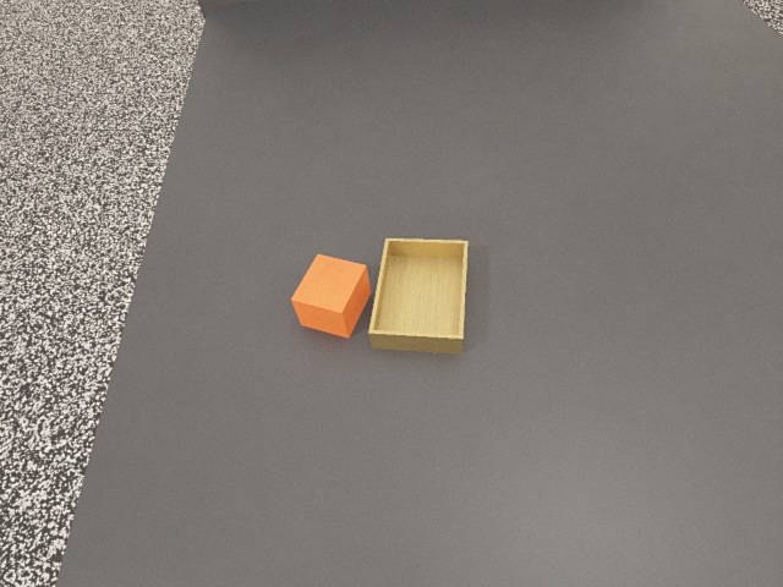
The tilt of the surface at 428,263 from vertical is 88 degrees.
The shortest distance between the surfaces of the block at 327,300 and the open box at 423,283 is 0.8 cm.
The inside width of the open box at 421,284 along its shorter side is 5.7 cm.
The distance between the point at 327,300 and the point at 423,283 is 7.8 cm.
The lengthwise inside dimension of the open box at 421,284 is 8.1 cm.
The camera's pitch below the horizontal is 52 degrees.
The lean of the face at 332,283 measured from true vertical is 90 degrees.
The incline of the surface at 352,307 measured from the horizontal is 89 degrees.
